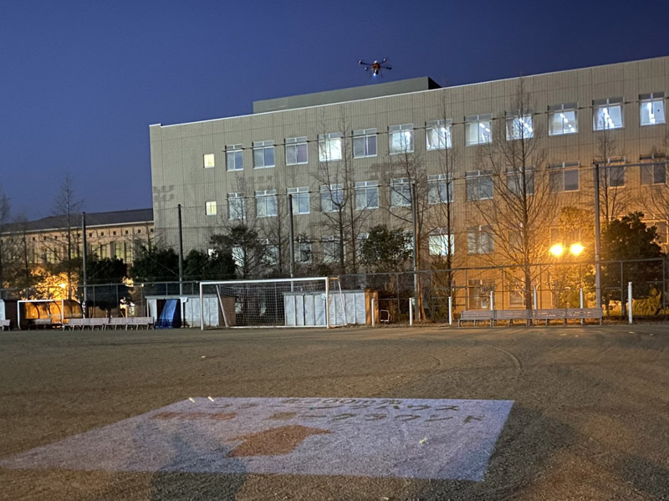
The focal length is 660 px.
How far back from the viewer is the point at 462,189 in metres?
41.2

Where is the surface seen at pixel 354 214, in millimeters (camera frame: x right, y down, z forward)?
(1301, -2381, 43844)

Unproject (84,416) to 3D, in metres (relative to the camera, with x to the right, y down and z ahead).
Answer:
(-3.45, 2.29, 9.12)

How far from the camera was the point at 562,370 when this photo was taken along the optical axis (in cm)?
1225

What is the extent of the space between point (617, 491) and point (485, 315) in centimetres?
2251

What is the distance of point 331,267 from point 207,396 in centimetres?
3122

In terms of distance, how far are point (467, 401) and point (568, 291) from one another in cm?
2622

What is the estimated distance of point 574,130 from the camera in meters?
39.7

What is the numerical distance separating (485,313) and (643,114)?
19265 mm

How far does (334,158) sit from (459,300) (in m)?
13.4

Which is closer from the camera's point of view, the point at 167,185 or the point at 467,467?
the point at 467,467

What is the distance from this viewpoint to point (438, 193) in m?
40.9

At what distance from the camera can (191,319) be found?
118 feet

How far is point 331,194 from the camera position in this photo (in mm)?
43688

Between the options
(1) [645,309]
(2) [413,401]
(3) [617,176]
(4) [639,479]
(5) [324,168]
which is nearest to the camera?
(4) [639,479]

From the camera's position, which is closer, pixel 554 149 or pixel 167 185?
pixel 554 149

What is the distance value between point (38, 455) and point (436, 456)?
13.6 ft

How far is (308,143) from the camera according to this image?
4634 cm

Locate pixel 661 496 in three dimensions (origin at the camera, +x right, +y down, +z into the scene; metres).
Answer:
(2.51, 1.89, 5.09)

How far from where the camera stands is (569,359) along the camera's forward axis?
14.0 m

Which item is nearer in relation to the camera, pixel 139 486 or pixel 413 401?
pixel 139 486

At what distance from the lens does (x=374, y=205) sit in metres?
43.8

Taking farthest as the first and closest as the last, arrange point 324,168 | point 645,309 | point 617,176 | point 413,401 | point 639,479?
point 324,168 → point 617,176 → point 645,309 → point 413,401 → point 639,479
